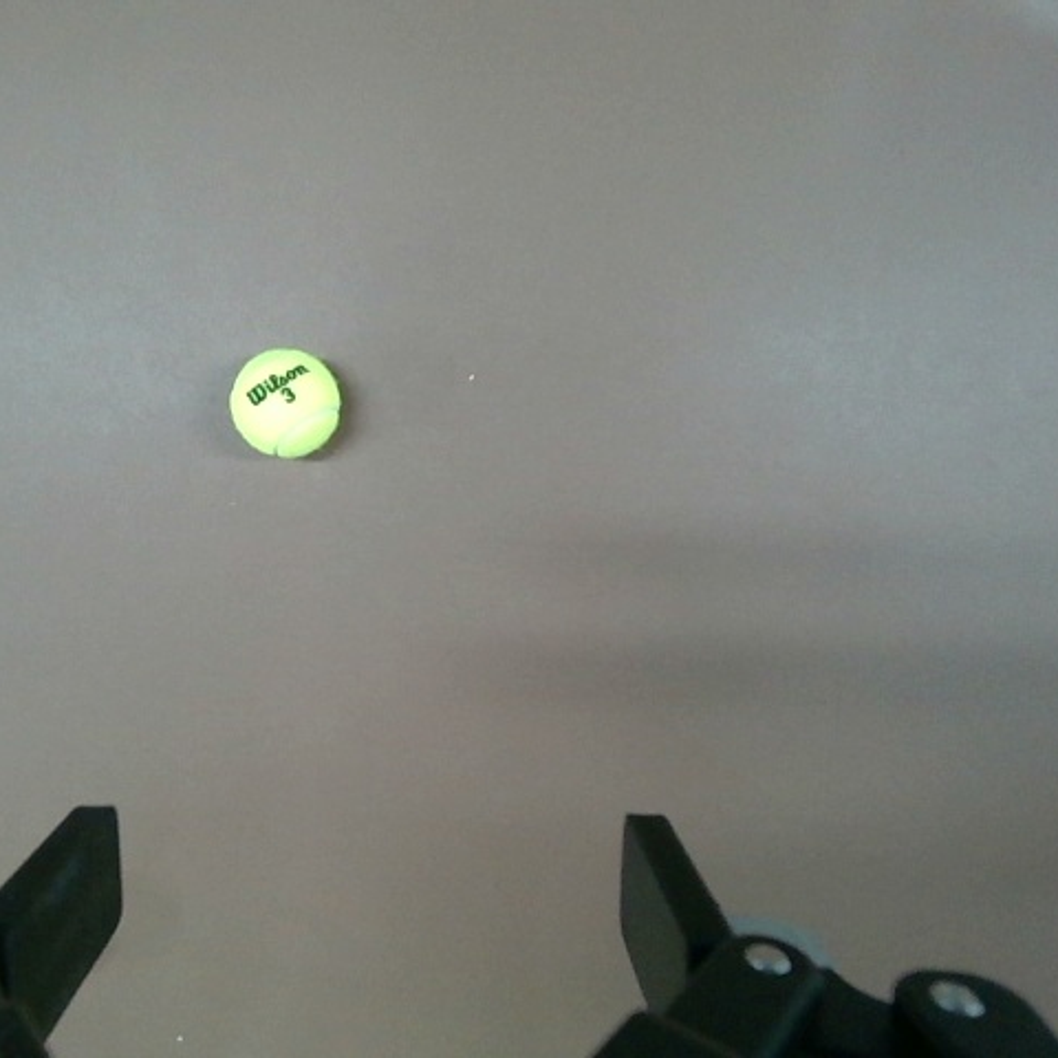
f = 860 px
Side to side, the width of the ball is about 6.8 cm.
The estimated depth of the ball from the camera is 51.7 cm.
